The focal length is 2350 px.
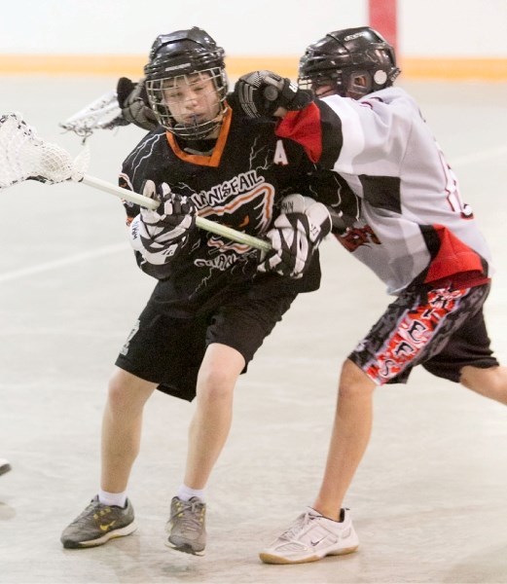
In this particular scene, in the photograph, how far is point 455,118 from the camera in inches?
744

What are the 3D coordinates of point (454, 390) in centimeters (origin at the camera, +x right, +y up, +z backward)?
(70, -35, -821)

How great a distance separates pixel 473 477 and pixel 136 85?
149 cm

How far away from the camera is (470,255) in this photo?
604cm

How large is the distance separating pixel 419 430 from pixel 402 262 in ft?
5.04

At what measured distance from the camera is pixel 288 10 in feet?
76.1

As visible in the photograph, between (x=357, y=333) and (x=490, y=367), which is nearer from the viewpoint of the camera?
(x=490, y=367)

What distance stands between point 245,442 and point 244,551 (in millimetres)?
1419

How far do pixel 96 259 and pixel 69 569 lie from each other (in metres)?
6.02

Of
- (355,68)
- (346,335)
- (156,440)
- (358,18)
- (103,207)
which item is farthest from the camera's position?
(358,18)

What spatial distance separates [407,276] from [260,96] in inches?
30.9

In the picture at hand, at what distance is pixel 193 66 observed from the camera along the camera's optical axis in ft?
18.8

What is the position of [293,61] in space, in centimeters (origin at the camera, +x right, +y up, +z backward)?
(40, 228, -2327)

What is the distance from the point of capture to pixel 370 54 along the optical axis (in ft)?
20.5

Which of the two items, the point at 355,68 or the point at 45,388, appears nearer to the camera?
the point at 355,68

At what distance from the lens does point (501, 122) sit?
724 inches

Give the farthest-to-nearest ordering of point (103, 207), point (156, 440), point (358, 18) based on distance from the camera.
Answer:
point (358, 18), point (103, 207), point (156, 440)

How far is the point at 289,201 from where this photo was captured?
602cm

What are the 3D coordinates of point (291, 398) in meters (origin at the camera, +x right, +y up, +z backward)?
(0.13, -0.37, -8.16)

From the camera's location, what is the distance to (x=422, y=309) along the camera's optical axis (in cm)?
602

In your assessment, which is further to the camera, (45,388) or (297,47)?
(297,47)

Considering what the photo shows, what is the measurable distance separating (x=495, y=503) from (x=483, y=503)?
3cm

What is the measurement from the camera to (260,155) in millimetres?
5969
